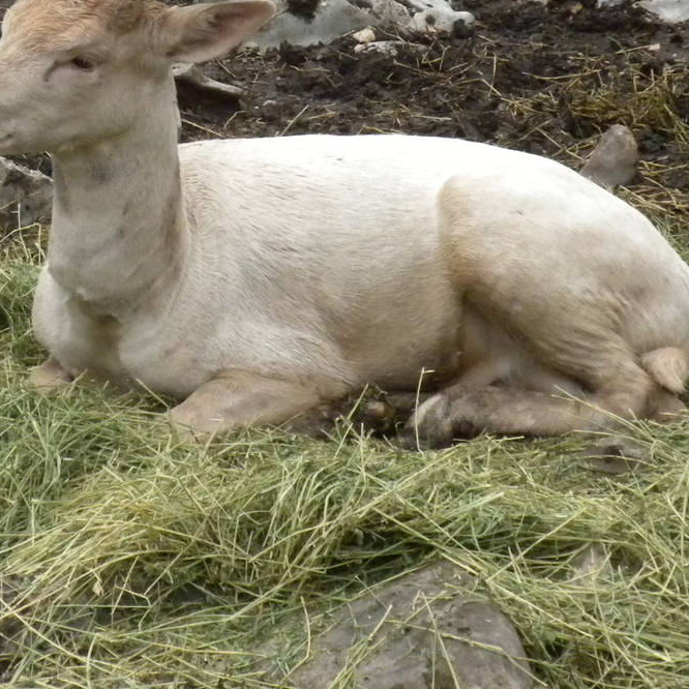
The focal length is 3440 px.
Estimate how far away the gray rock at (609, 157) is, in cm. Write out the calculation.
Edges: (629, 128), (595, 183)
True span ≈ 10.7 cm
Span in the image = sqrt((629 - 595)^2 + (183 - 128)^2) = 65 px
Depth = focal length * true span / span in the image = 3440 * 10.7 / 65 = 566.3 cm
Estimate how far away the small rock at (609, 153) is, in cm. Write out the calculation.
Edges: (630, 128), (596, 184)
True span ≈ 10.7 cm
Span in the image = sqrt((630 - 596)^2 + (184 - 128)^2) = 66 px
Depth = focal length * true span / span in the image = 3440 * 10.7 / 66 = 557.7 cm
